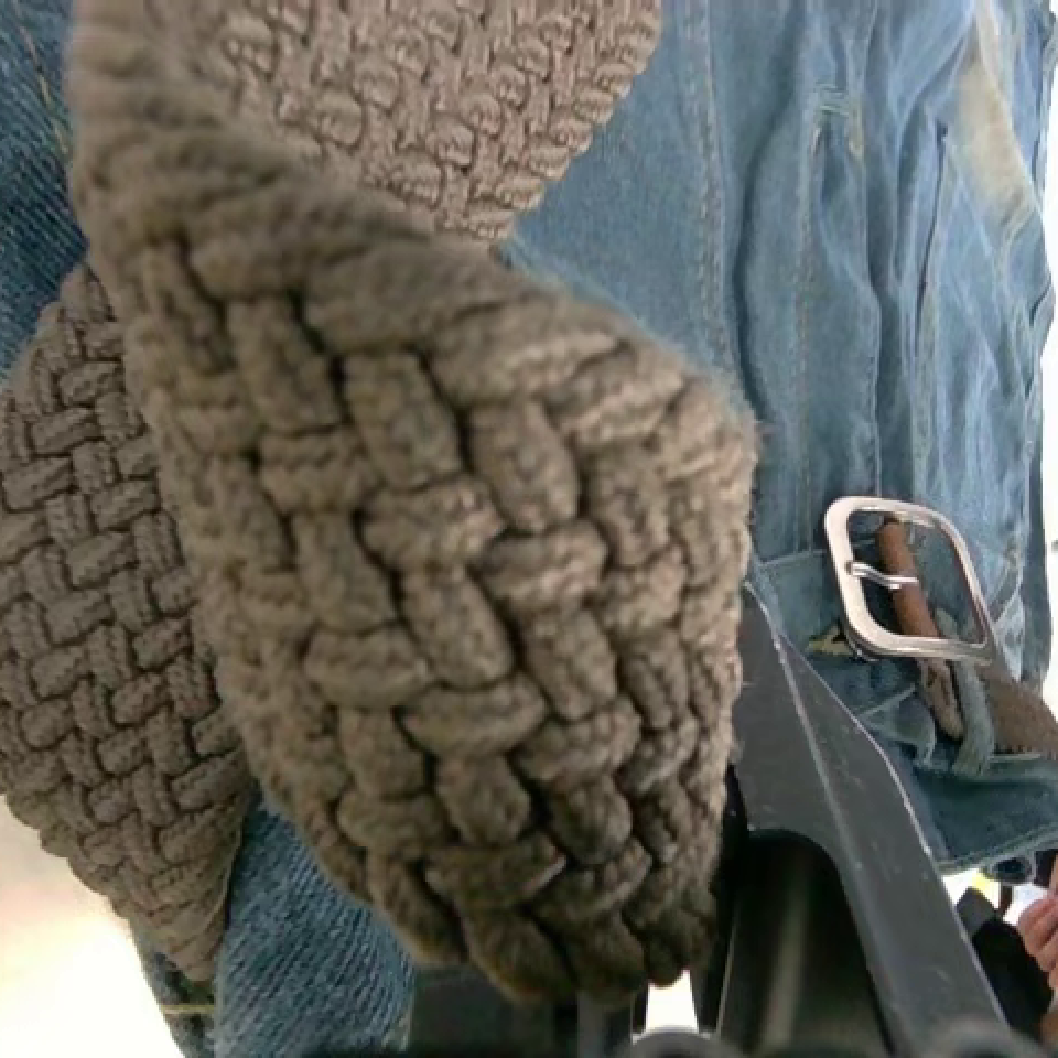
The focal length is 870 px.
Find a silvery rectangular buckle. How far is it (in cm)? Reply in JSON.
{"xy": [871, 640], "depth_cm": 21.2}
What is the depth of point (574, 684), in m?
0.054
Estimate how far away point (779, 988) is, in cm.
6.1
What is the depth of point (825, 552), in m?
0.220
